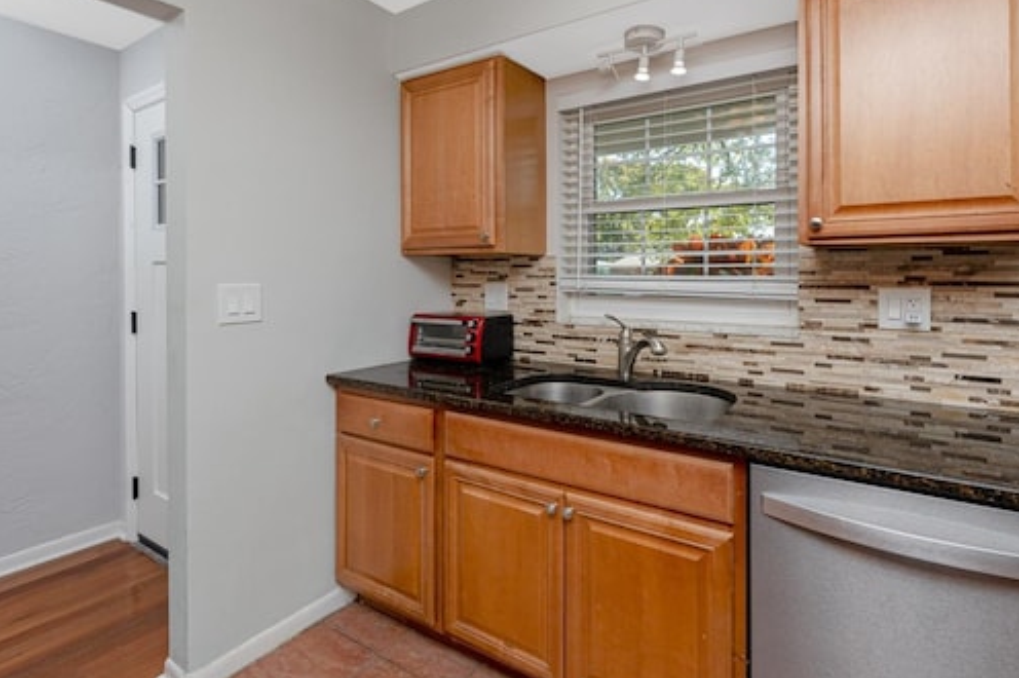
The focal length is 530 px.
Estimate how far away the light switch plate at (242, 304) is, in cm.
173.5
